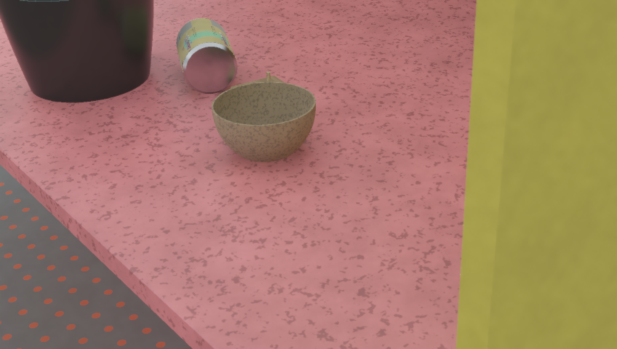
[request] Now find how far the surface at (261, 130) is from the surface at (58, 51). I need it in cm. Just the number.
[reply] 33.6
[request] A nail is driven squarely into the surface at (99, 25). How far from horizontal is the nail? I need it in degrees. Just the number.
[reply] 7
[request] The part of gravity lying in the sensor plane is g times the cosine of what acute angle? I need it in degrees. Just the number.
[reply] 29
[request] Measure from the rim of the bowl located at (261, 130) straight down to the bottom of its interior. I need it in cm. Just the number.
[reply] 5.7
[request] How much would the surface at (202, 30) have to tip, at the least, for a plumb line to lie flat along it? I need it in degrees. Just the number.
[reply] 88
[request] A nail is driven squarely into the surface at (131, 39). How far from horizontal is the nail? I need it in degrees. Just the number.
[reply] 9
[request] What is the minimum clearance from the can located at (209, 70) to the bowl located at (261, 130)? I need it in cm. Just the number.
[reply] 11.4
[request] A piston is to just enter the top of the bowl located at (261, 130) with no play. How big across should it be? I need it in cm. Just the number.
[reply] 11.7
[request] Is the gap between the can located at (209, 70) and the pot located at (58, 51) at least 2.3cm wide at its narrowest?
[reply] Yes.
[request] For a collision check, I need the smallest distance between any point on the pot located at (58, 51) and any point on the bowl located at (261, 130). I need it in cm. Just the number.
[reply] 19.4
